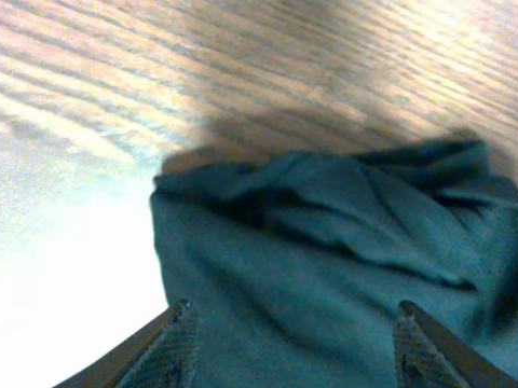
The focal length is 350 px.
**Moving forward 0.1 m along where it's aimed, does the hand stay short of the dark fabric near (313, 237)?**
nope

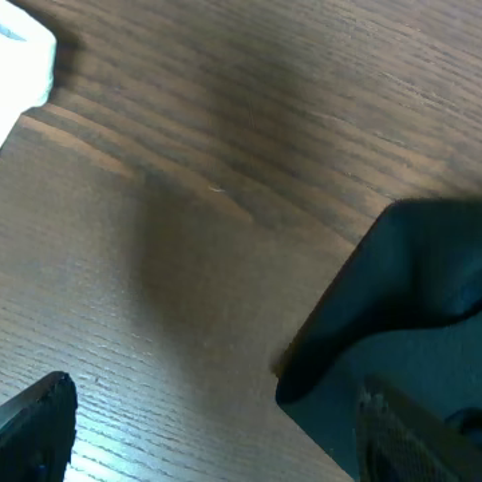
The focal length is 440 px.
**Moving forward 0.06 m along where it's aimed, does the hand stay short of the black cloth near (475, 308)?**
yep

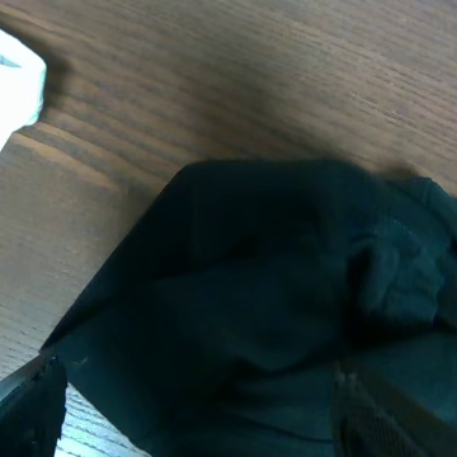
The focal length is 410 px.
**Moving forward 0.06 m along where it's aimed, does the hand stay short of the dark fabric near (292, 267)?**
yep

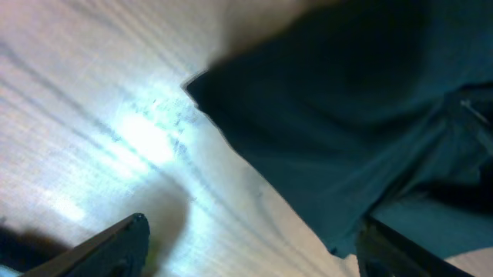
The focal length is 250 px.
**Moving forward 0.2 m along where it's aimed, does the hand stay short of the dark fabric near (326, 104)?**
nope

